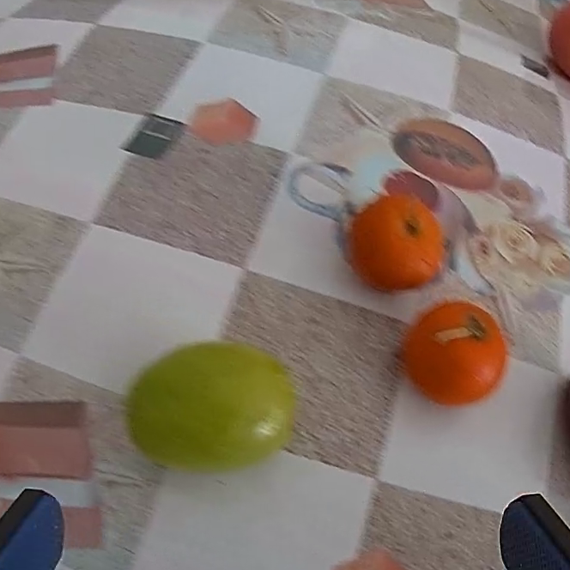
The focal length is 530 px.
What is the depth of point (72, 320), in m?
0.183
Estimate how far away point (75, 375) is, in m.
0.175
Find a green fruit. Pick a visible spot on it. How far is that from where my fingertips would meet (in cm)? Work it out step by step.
Where the fingertips would meet: at (276, 476), depth ≈ 13.1 cm
Green fruit: at (214, 407), depth ≈ 14.1 cm
Forward = object depth - fingertip depth = 14.1 - 13.1 = 1.0 cm
Right of the fingertips ≈ -1.7 cm
Down from the fingertips ≈ -1.6 cm
Distance = sqrt(forward^2 + right^2 + down^2) = sqrt(1.0^2 + (-1.7)^2 + (-1.6)^2) = 2.5 cm
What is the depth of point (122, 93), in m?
0.229
